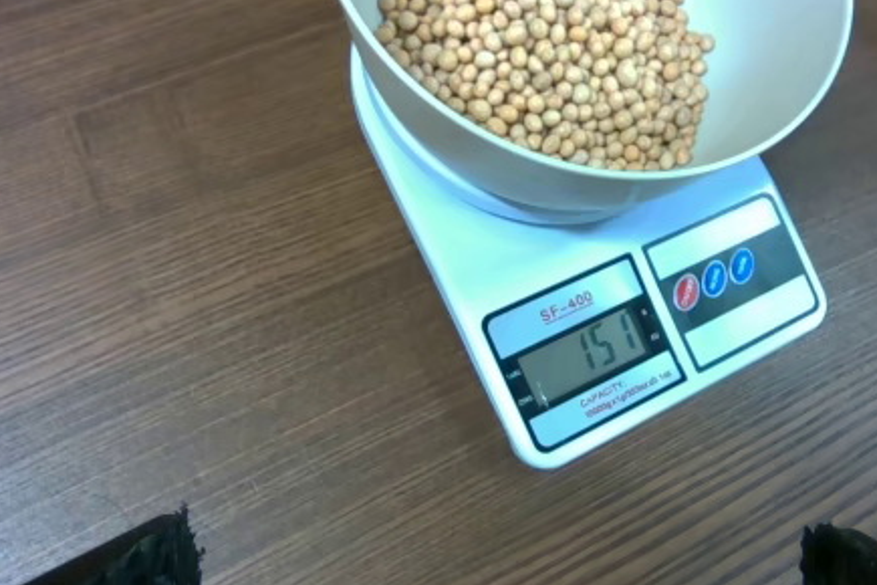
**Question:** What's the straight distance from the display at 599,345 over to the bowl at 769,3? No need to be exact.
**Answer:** 0.14 m

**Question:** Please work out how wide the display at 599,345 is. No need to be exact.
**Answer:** 0.02 m

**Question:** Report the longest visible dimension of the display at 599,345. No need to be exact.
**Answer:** 0.05 m

